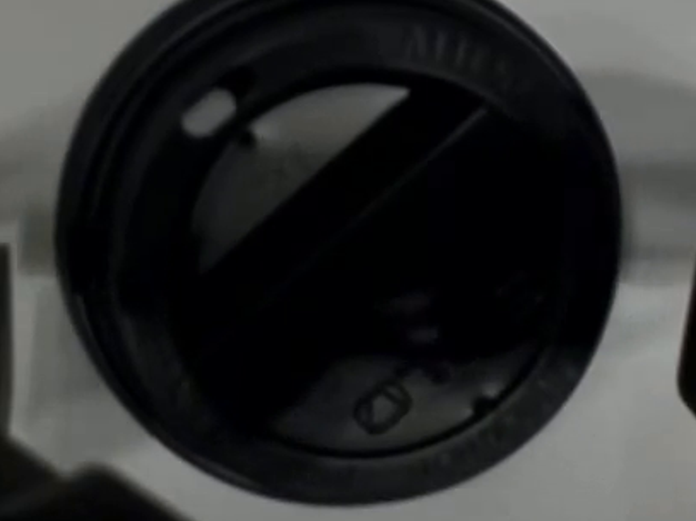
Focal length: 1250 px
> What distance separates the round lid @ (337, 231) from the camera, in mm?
161 mm
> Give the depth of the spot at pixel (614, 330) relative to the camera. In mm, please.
198 mm
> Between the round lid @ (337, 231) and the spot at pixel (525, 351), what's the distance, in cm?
3.0 cm
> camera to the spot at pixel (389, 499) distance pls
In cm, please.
17.3 cm
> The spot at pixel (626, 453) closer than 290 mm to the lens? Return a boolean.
True
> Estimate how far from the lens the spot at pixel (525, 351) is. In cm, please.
17.2 cm
